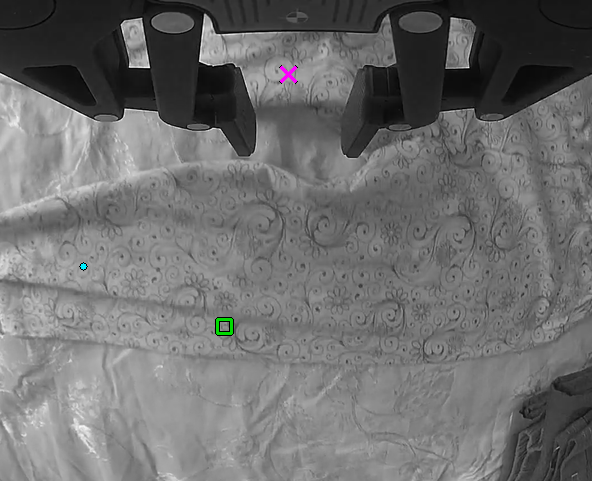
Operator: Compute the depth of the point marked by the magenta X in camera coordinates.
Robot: 26.8cm
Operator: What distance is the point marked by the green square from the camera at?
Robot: 31.7cm
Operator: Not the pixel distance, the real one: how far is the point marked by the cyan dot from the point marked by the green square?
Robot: 12.0cm
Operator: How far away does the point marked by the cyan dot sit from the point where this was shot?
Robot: 29.3cm
